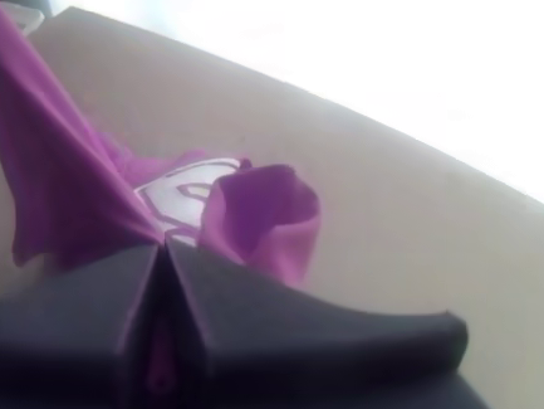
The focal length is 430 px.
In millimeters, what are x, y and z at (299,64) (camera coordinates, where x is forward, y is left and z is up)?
(836, -62, 275)

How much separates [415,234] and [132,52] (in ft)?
1.932

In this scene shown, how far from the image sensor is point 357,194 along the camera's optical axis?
57.2 cm

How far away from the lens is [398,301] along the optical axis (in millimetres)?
491

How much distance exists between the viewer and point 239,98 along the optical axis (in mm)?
669

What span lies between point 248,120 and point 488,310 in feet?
1.438

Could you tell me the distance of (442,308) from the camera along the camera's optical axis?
48.4cm

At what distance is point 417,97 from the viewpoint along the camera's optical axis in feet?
2.402

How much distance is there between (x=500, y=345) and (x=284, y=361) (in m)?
0.526

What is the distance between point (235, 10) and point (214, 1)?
0.176 ft

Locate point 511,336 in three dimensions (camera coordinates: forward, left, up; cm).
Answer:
(45.9, -30.4, -16.9)

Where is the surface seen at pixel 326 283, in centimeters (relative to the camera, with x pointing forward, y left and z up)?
(50.5, -6.6, -9.4)

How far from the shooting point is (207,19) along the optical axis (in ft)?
2.846

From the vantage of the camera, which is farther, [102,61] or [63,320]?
[102,61]

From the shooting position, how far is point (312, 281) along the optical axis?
508 millimetres

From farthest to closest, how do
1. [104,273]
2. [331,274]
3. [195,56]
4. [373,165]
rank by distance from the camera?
[195,56]
[373,165]
[331,274]
[104,273]

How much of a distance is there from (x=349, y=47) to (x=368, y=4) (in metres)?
0.102

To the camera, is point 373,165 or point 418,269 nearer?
point 418,269

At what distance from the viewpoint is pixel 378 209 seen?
0.559m

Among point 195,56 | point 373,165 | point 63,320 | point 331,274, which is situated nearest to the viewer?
point 63,320

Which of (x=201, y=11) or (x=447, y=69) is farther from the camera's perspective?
(x=201, y=11)

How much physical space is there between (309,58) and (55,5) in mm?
877

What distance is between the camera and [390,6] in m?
0.629
